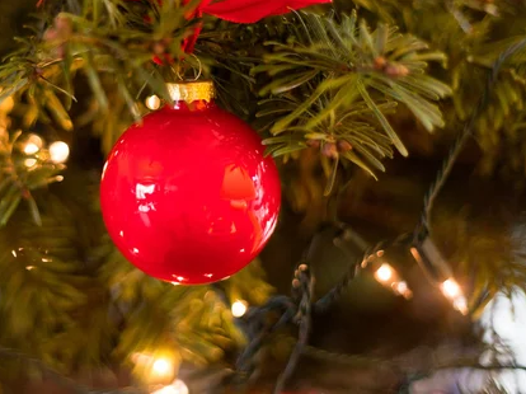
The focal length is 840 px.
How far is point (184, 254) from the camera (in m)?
0.280
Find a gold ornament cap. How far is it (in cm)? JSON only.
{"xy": [191, 90], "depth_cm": 28.6}
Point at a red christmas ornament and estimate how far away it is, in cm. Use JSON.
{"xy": [189, 190], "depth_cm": 27.1}
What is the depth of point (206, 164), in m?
0.273
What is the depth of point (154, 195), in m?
0.275
